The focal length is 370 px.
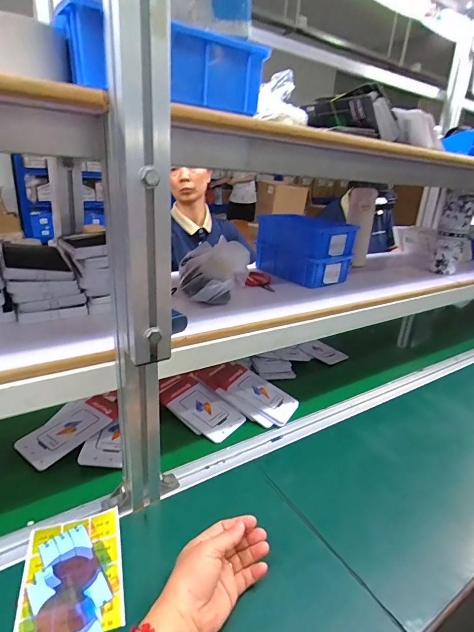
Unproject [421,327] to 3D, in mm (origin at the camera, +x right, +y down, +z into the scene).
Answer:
(783, 49, 1551)

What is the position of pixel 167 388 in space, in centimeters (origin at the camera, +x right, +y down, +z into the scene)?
(-13.7, 14.2, 72.0)

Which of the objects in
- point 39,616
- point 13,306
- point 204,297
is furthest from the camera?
point 204,297

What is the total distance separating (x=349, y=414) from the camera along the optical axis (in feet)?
2.422

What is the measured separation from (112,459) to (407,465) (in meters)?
0.485

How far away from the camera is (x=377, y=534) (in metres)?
0.492

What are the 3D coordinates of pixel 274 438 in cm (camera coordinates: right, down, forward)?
(6.8, 22.2, 66.3)

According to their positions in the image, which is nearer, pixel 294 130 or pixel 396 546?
pixel 294 130

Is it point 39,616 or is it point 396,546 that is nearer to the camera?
point 39,616

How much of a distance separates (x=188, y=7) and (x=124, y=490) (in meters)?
0.559

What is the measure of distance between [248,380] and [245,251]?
0.277 metres

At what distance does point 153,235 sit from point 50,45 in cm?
18.5

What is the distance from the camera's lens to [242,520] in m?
0.428

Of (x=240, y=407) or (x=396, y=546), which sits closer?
(x=396, y=546)

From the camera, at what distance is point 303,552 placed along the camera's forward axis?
46.2cm

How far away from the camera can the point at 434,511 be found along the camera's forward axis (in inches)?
20.64

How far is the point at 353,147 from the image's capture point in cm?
53.0

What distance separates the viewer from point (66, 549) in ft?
1.438

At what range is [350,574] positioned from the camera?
17.40 inches

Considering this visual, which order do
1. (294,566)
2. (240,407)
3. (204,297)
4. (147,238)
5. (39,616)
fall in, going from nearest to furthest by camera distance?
(147,238) → (39,616) → (294,566) → (204,297) → (240,407)

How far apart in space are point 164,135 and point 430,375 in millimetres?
853

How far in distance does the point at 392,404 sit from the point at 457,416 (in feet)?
0.427

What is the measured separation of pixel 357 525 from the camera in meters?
0.501
